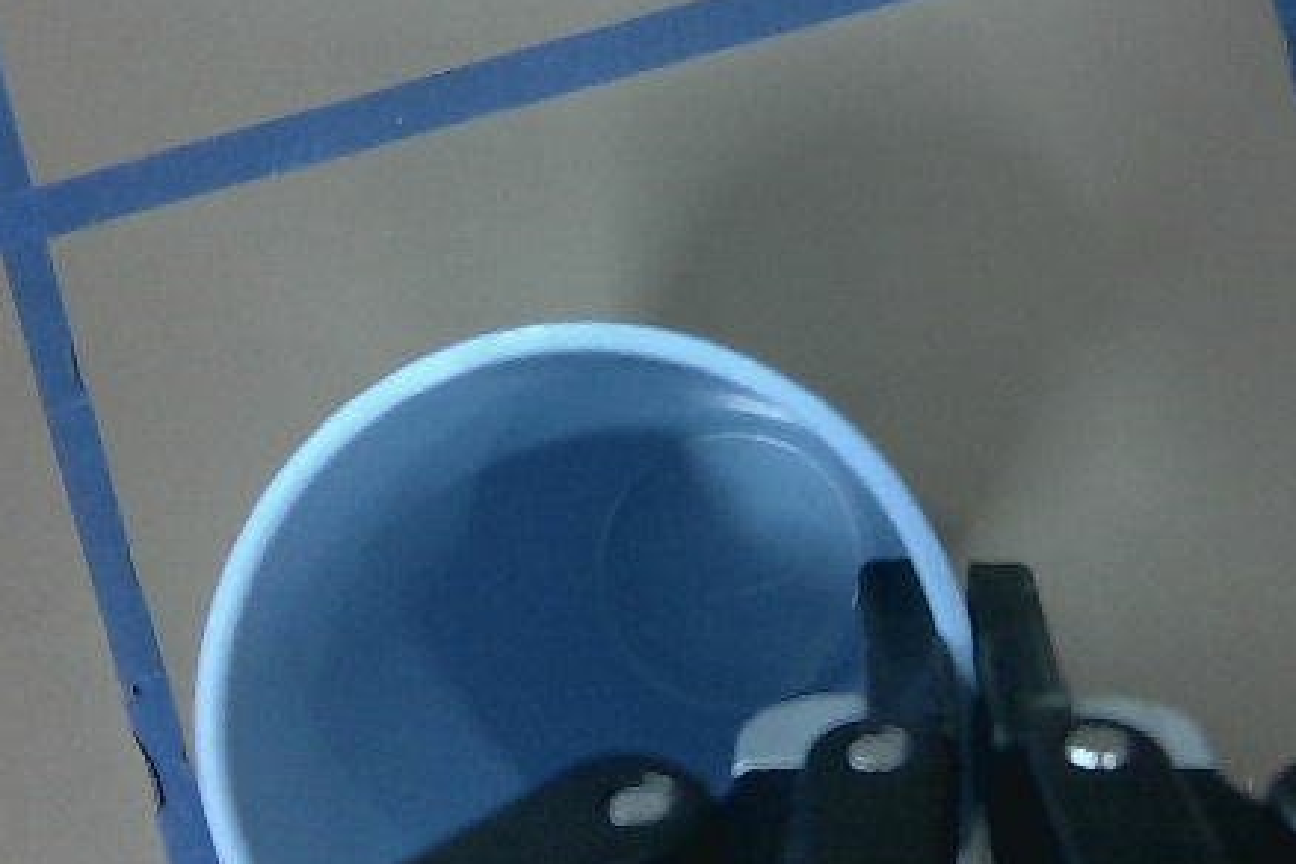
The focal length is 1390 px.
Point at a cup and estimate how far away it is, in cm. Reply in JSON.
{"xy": [581, 540], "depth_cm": 22.6}
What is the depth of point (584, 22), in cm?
24.8
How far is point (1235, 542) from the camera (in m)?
0.241
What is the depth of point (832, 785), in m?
0.110
